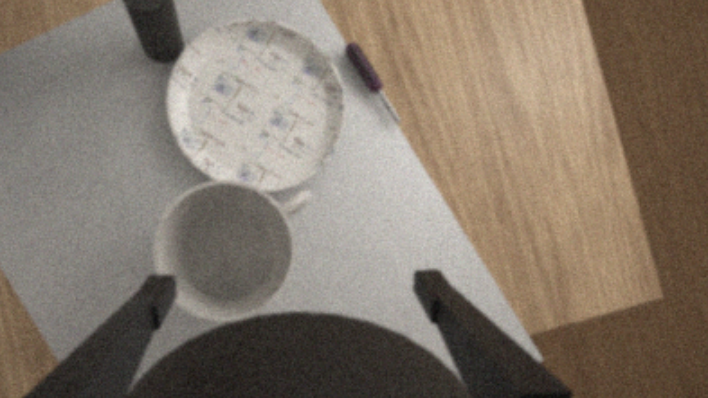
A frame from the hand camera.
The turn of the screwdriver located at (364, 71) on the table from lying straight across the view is 56°.
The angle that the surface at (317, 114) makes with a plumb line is 88°.
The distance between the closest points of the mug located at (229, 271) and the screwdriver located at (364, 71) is 12 centimetres.
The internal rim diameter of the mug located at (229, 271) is 9 centimetres.
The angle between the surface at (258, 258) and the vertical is 90°.
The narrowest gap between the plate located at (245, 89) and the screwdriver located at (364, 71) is 2 centimetres.
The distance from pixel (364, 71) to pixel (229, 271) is 21 centimetres.
